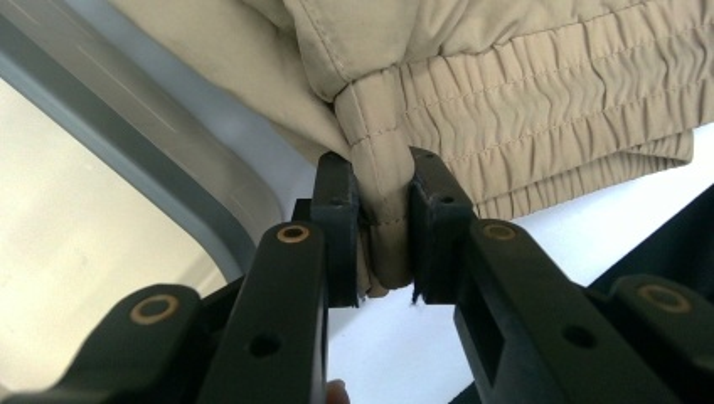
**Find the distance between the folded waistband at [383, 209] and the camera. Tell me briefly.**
0.094 m, roughly.

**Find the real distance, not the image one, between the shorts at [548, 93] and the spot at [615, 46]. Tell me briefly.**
0.032 m

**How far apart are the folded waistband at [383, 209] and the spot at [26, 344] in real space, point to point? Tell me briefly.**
0.199 m

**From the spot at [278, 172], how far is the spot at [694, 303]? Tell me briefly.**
It comes to 0.147 m.

